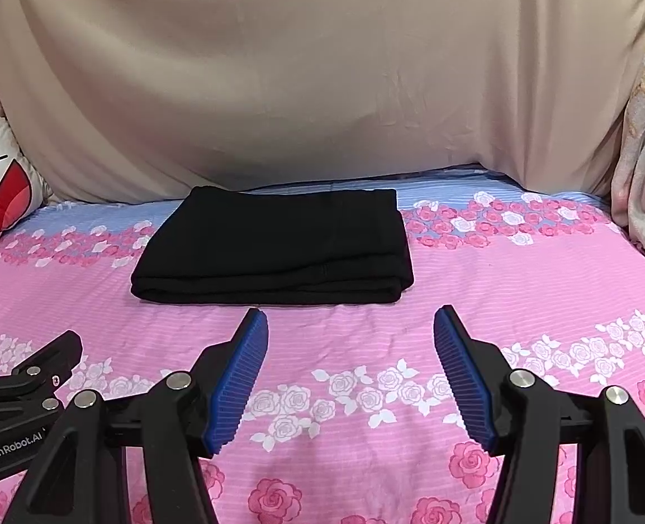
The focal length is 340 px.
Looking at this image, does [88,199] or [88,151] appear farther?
[88,199]

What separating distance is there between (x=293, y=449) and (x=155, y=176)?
0.53 metres

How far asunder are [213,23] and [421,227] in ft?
1.31

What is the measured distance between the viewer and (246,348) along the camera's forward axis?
104 mm

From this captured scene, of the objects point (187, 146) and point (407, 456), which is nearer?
point (407, 456)

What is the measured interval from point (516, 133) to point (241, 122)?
42.2cm

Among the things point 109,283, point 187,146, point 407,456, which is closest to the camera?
point 407,456

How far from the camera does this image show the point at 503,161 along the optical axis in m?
0.51

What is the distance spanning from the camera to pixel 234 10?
339mm

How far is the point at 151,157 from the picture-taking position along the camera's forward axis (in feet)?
1.73

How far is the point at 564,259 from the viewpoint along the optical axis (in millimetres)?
378

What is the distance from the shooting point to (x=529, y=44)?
356 mm

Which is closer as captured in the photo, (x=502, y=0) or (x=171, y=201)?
(x=502, y=0)

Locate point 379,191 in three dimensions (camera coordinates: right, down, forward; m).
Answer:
(0.077, -0.094, 0.453)

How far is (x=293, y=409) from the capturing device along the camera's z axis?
0.847 feet

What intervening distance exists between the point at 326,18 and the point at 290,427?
44.0cm

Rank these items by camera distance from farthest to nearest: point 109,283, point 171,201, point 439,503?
point 171,201 > point 109,283 > point 439,503

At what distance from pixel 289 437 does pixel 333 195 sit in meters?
0.32

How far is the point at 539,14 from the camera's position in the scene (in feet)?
1.04

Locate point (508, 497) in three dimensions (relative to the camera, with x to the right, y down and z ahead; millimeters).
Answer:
(31, 43, 44)

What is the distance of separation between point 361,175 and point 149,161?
1.236 feet

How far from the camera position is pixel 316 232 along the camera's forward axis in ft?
1.27

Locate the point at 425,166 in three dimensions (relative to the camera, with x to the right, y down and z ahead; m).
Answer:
(0.170, -0.156, 0.537)
